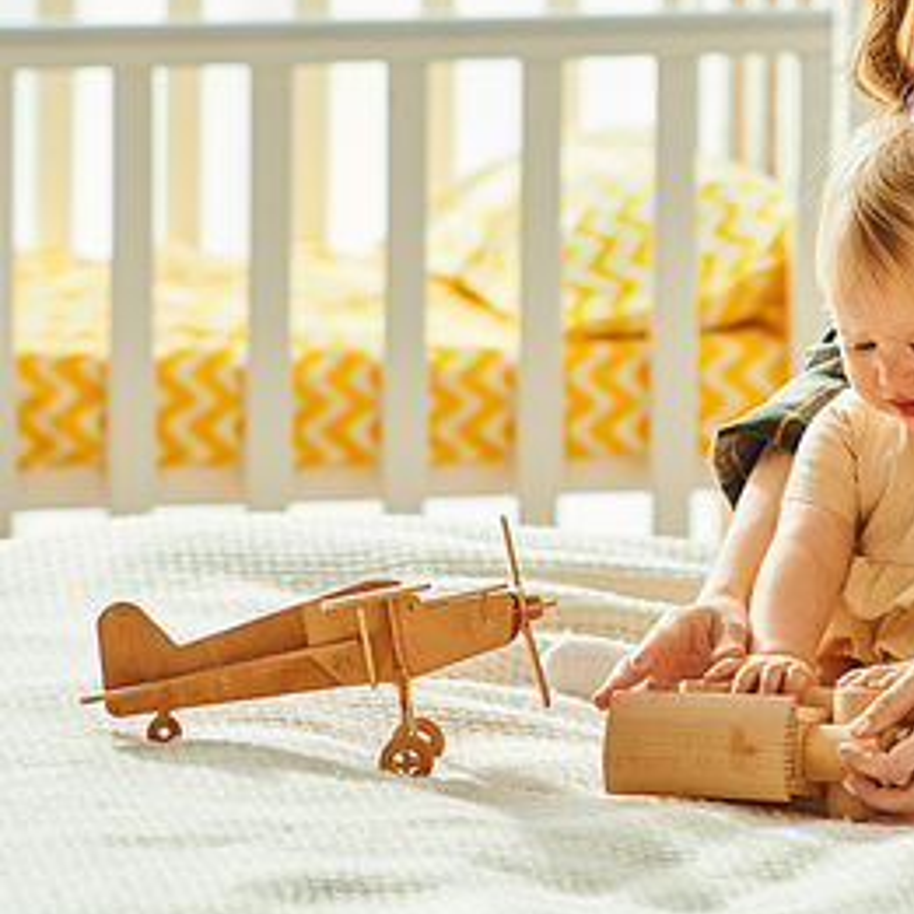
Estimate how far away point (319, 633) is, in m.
3.185
